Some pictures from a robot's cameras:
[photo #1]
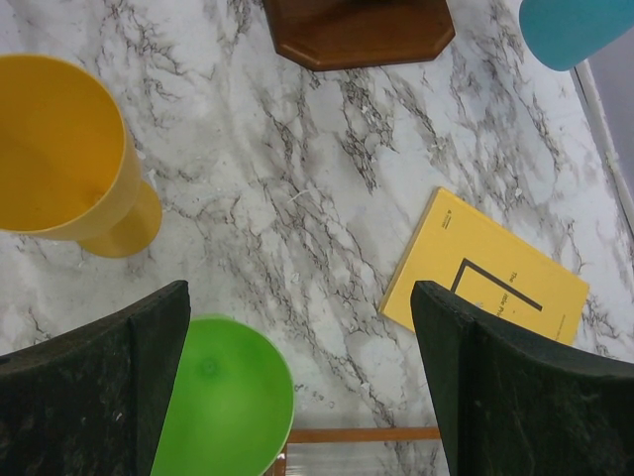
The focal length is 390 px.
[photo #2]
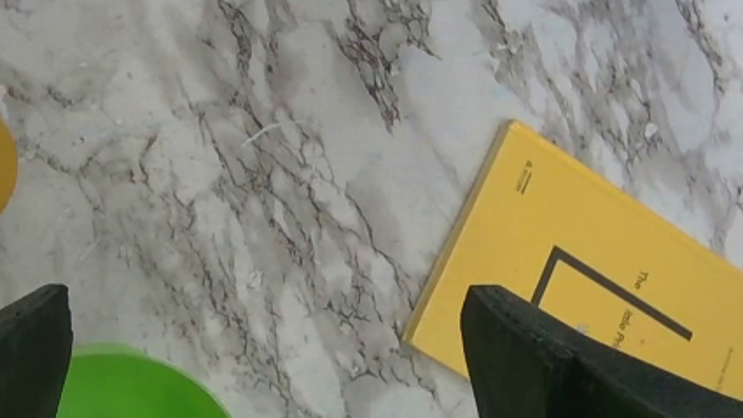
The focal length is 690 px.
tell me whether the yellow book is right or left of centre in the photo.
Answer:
right
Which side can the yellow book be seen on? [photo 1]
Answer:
right
